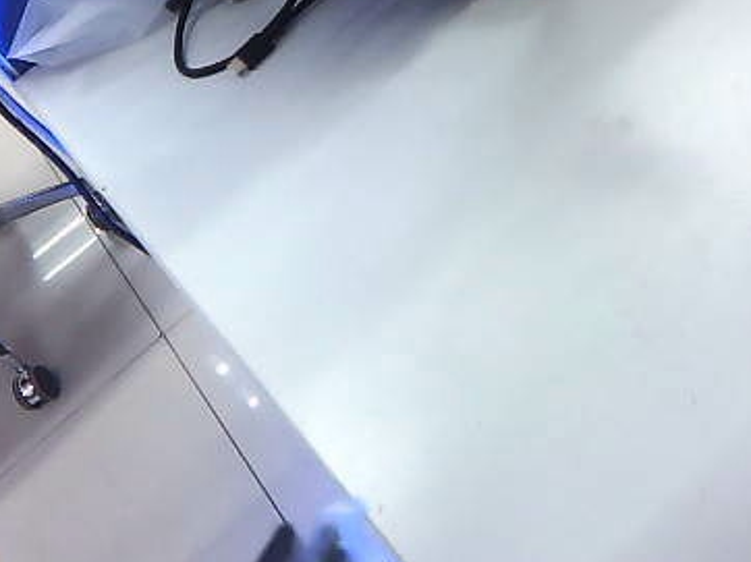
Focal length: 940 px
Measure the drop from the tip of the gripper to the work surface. 15.1 cm
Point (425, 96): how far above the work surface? 0.0 cm
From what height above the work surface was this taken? 23.1 cm
